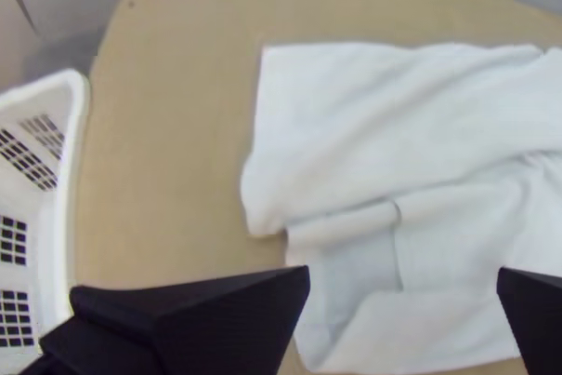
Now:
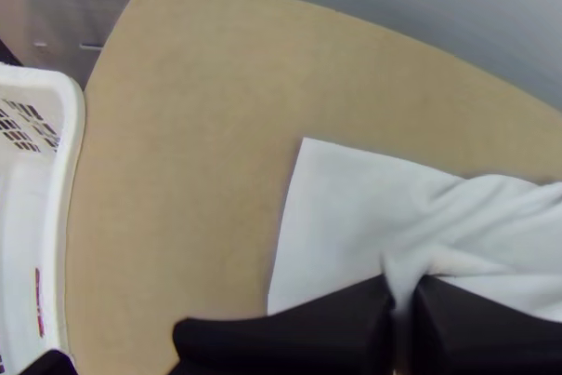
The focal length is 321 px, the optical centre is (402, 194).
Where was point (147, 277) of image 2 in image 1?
[142, 193]
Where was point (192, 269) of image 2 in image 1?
[181, 173]
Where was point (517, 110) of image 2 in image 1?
[467, 0]
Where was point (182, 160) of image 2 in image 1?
[169, 92]
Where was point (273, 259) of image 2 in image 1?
[252, 145]
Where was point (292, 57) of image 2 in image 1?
[248, 3]
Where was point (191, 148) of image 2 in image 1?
[176, 82]
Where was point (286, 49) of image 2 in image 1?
[243, 0]
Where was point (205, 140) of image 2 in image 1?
[187, 73]
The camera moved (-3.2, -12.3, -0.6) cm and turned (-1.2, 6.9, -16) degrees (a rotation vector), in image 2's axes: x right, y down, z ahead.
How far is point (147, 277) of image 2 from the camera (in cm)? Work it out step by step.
Match in image 1: (142, 193)
Lens distortion: too large to triangulate
Estimated depth ≈ 17.0 cm
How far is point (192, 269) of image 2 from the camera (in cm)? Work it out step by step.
Match in image 1: (181, 173)
Lens distortion: too large to triangulate
Estimated depth ≈ 18.8 cm
